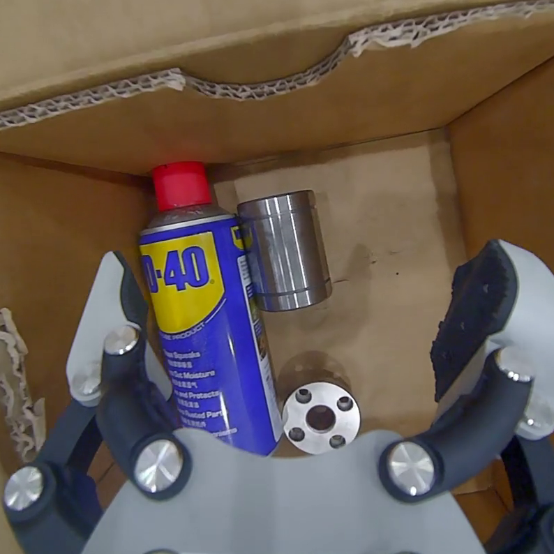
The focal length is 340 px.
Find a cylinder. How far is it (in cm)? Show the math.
Position in the image: (281, 227)
Edges: (274, 195), (296, 308)
Size in pixels = √((296 − 274)² + (308 − 195)²) = 115 px
Physical size ≈ 6.9 cm
Distance from the camera = focal length × physical size / size in pixels = 340 × 6.9 / 115 = 20.4 cm
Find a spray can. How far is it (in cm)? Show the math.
Position in the image: (213, 342)
Edges: (157, 322), (254, 301)
Size in pixels = √((254 − 157)² + (322 − 301)²) = 99 px
Physical size ≈ 5.9 cm
Distance from the camera = focal length × physical size / size in pixels = 340 × 5.9 / 99 = 20.3 cm
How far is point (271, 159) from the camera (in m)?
0.24
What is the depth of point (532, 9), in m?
0.09
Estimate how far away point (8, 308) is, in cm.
12.1
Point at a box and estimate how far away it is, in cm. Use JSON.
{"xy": [74, 38], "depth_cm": 9.1}
